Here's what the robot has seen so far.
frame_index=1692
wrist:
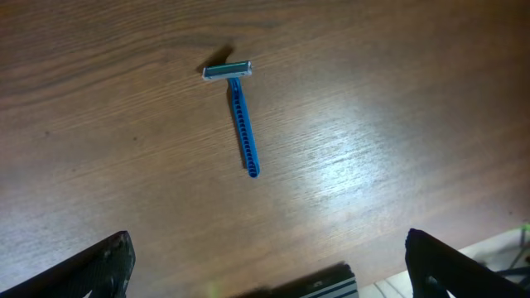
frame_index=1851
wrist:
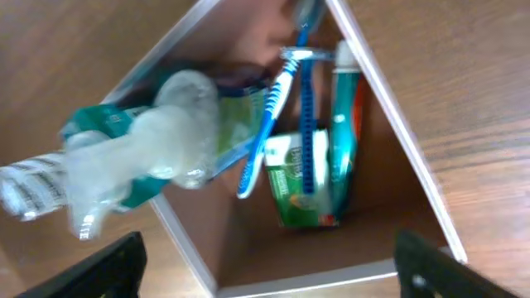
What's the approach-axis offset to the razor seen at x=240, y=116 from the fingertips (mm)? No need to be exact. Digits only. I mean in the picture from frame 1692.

169

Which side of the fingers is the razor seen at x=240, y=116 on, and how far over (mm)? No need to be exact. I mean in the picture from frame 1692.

left by 22

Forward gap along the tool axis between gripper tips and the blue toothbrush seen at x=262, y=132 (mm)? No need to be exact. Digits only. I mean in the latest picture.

145

